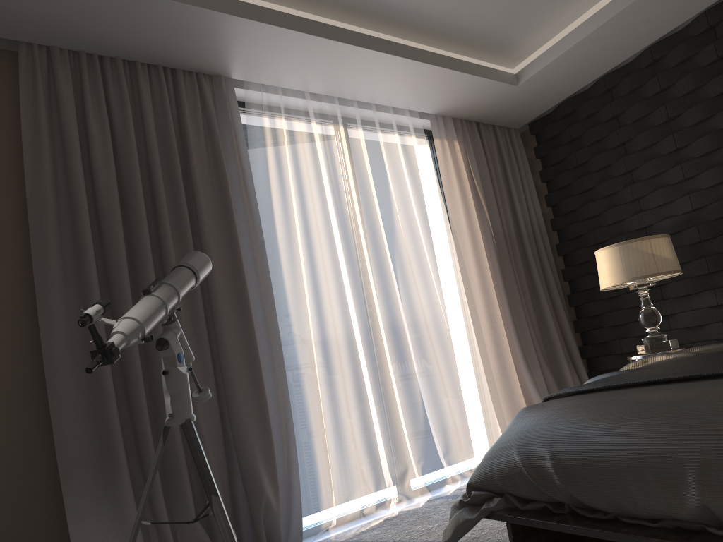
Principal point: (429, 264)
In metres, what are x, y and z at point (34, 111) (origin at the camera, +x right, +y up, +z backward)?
(-1.73, 0.67, -2.72)

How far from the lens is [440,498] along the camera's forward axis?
143 inches

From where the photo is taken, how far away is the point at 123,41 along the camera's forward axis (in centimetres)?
289

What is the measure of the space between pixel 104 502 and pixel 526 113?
12.1ft

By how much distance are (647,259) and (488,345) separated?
50.8 inches

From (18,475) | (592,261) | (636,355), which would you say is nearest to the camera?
(18,475)

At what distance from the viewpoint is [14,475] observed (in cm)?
244

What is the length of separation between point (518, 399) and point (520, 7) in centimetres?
247

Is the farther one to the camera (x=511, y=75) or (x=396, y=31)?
(x=511, y=75)

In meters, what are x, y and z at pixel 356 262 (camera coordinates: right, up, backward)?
(-0.44, 0.01, -3.68)

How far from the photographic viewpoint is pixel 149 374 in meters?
2.73

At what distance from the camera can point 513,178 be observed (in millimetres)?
4900

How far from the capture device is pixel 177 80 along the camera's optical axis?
3.19m

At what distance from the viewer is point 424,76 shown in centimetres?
382

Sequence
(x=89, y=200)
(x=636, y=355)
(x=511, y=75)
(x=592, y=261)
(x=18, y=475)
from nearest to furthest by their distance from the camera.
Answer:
(x=18, y=475)
(x=89, y=200)
(x=636, y=355)
(x=511, y=75)
(x=592, y=261)

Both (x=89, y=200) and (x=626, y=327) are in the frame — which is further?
(x=626, y=327)

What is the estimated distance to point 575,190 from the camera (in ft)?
15.1

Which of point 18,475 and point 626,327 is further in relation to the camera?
point 626,327

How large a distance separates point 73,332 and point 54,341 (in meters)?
0.08

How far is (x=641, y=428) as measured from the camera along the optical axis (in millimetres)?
1631

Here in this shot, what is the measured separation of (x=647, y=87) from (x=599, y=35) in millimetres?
549

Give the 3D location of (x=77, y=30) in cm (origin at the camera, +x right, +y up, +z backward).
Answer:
(-156, 104, -275)

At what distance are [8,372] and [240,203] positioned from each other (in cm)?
126
